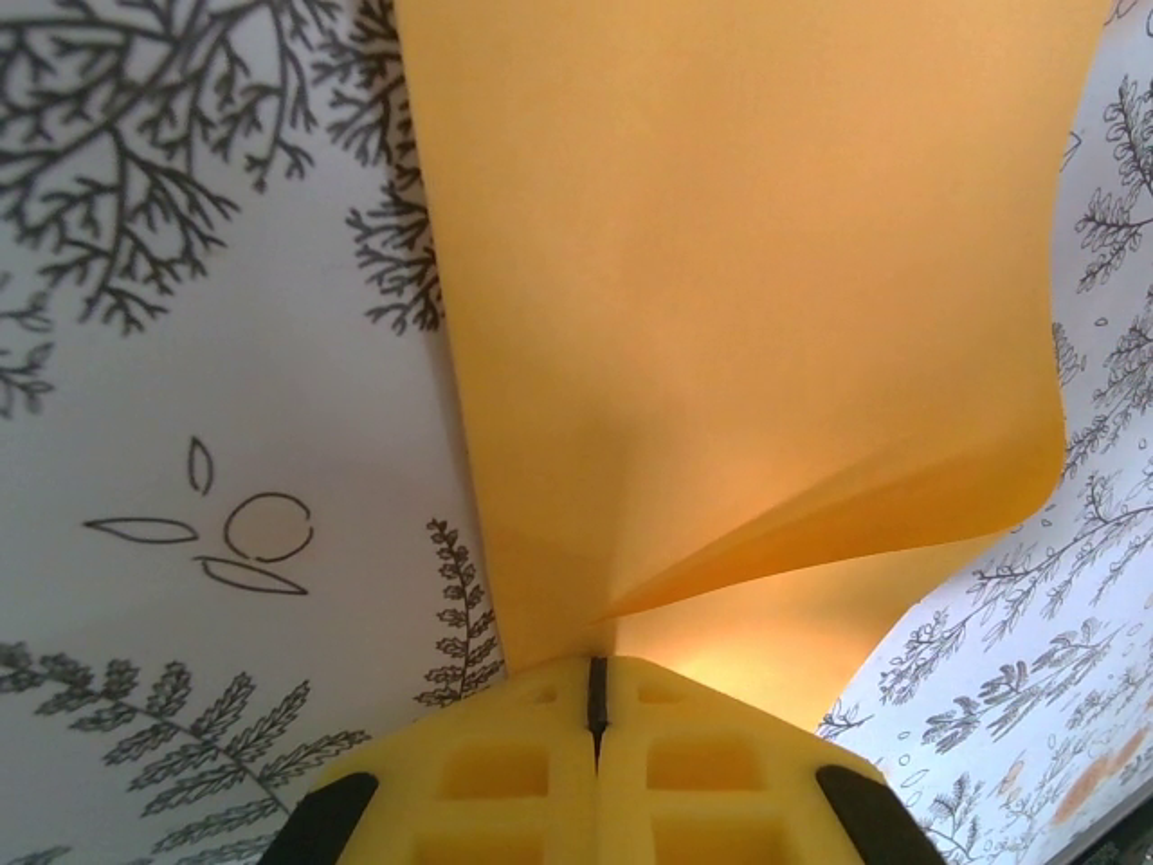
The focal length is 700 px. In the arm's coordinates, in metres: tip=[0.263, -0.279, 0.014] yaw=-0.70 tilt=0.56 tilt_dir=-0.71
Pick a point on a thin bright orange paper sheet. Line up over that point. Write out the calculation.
Thin bright orange paper sheet: pixel (743, 229)
Where the gripper would land: (590, 683)
Error right in the picture ≈ 0.020 m
Error up in the picture ≈ 0.057 m
Picture right, in the arm's axes = (cos(yaw), sin(yaw)) = (cos(-0.70), sin(-0.70)) = (0.765, -0.644)
Picture up, in the arm's axes = (-sin(yaw), cos(yaw)) = (0.644, 0.765)
Move = error right × picture right + error up × picture up = 0.020 × (0.765, -0.644) + 0.057 × (0.644, 0.765) = (0.052, 0.031) m
New position = tip + move = (0.263, -0.279) + (0.052, 0.031) = (0.315, -0.248) m
Length of the move = √(0.052² + 0.031²) = 0.061 m
Lined up already (within 0.02 m)? 0.061 ≥ 0.02, so no
